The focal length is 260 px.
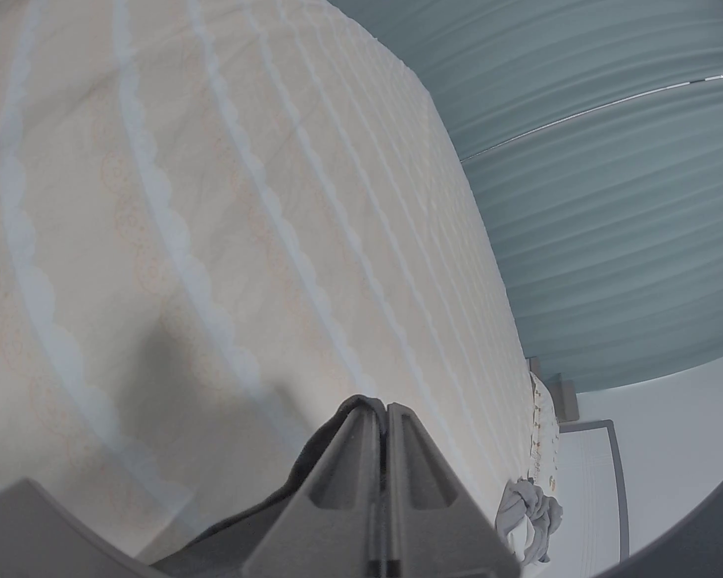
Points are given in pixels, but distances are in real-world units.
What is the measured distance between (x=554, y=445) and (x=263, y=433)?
1.41 m

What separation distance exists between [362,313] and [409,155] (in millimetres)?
362

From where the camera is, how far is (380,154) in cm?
35.4

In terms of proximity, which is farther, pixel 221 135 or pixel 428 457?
pixel 221 135

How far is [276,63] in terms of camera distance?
0.21 meters

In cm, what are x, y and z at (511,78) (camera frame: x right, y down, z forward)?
(73.3, -105.0, 90.8)

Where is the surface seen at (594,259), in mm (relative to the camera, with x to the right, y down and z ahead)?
(1283, -152, 1083)

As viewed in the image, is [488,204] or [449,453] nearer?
[449,453]

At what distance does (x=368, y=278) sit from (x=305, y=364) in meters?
0.12

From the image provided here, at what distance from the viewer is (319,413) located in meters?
0.18

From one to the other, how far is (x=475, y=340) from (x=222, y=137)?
0.54 metres

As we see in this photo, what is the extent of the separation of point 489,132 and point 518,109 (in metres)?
0.20

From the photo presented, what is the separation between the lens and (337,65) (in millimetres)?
318

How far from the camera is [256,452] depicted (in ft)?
0.44

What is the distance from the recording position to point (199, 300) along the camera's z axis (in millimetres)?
133

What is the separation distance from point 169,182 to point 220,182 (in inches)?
1.39

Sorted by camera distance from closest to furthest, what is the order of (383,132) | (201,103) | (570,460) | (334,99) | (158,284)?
(158,284)
(201,103)
(334,99)
(383,132)
(570,460)

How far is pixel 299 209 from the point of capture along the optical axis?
207 millimetres

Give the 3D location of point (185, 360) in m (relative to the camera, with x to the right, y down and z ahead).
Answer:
(-0.094, 0.038, 0.120)

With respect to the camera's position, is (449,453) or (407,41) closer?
(449,453)

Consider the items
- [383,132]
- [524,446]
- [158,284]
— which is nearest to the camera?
[158,284]

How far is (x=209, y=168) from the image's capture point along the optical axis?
149 millimetres

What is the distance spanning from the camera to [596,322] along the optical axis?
3.962 ft
